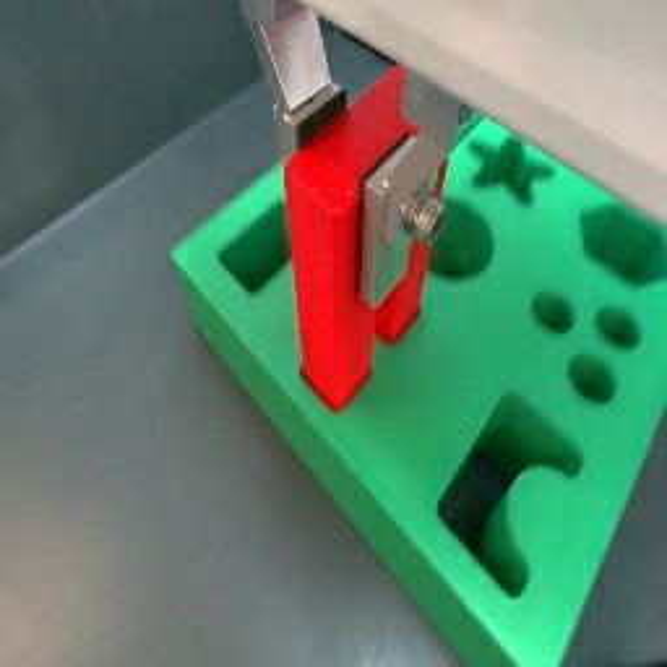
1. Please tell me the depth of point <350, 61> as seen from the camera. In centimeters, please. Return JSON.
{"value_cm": 42.7}
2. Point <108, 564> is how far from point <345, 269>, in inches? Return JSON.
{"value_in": 6.7}
